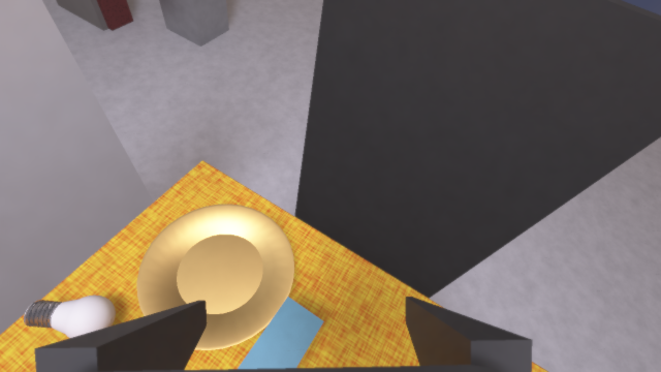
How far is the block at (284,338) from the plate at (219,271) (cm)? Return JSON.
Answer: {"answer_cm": 13.1}
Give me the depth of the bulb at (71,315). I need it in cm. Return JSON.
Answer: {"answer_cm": 31.4}
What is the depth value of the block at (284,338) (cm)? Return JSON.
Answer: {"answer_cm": 31.7}
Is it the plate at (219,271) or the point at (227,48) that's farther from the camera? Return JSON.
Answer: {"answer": "point at (227,48)"}
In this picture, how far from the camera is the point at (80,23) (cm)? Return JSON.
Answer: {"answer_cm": 204.3}
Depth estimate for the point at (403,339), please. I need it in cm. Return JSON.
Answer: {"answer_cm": 39.0}
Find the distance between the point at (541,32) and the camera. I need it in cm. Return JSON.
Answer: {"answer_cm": 45.9}
